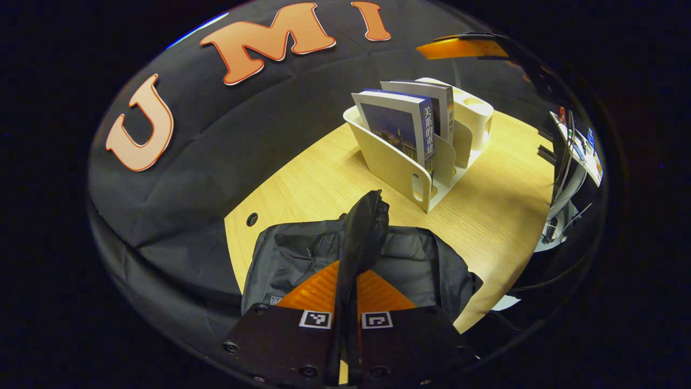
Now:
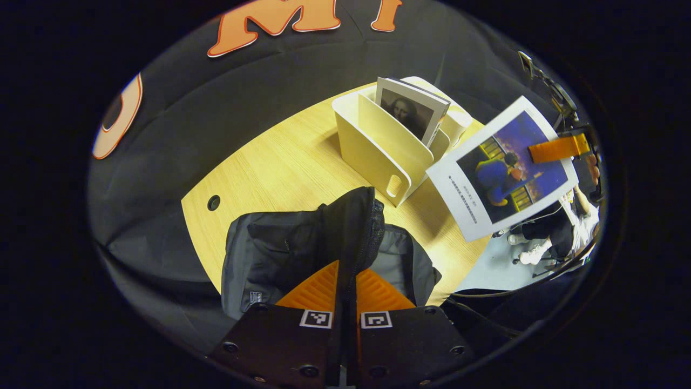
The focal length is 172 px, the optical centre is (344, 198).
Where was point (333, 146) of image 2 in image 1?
[360, 159]
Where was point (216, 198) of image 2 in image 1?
[254, 215]
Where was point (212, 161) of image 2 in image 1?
[251, 183]
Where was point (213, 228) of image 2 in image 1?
[249, 241]
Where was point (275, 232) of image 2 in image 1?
[300, 241]
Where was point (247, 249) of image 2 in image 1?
[273, 257]
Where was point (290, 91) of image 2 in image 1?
[314, 114]
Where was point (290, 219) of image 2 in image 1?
[315, 228]
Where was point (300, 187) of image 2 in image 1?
[330, 200]
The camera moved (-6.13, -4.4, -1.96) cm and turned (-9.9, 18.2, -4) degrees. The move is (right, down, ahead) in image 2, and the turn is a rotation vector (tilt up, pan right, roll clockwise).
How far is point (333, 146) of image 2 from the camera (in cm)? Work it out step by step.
Same point in image 1: (360, 159)
Lens distortion: too large to triangulate
Depth ≈ 49.4 cm
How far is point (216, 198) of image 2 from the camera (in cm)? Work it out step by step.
Same point in image 1: (254, 215)
Lens distortion: too large to triangulate
Depth ≈ 43.9 cm
